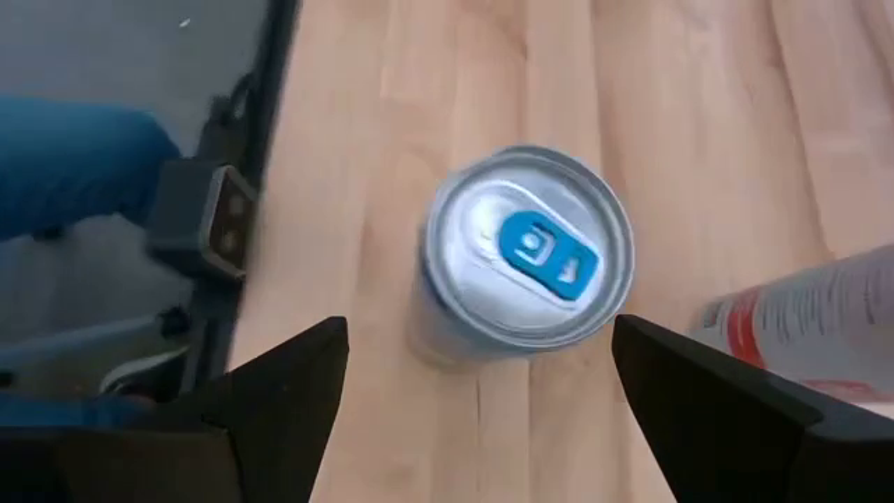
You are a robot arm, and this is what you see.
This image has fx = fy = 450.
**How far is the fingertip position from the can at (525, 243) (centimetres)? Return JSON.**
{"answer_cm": 2.3}

